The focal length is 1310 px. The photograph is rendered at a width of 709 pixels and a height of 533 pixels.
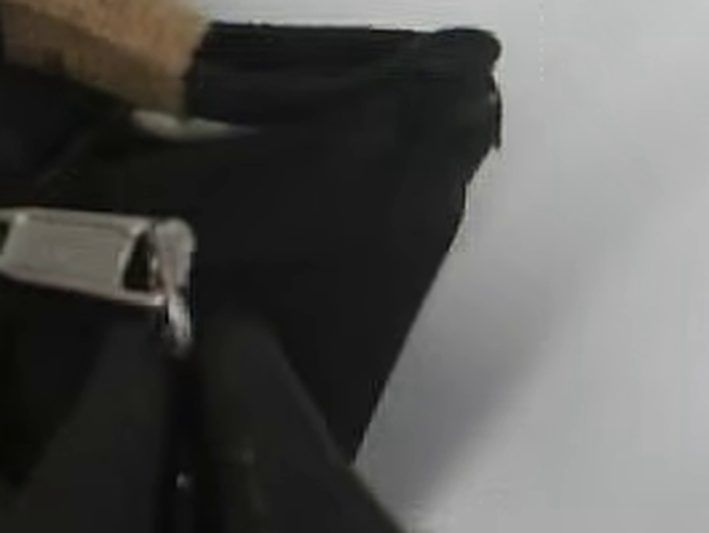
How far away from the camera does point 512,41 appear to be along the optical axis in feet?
1.116

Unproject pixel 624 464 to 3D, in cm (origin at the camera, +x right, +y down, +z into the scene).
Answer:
(6.3, 4.6, 32.5)

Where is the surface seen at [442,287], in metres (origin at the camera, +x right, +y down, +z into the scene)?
(0.022, 0.005, 0.330)

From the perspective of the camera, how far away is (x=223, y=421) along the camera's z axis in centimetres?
10.0

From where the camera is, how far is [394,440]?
32.4 centimetres

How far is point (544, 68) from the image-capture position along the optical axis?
0.339 m

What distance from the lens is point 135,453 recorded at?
94 mm

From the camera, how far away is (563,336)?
12.96 inches

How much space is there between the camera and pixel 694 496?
32.4 cm

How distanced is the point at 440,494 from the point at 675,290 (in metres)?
0.075

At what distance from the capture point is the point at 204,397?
10.5cm

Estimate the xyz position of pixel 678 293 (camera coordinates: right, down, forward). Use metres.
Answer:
(0.077, 0.006, 0.331)

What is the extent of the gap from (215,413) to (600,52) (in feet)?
0.847

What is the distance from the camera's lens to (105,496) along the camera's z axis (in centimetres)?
8.8

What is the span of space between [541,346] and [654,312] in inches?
1.11
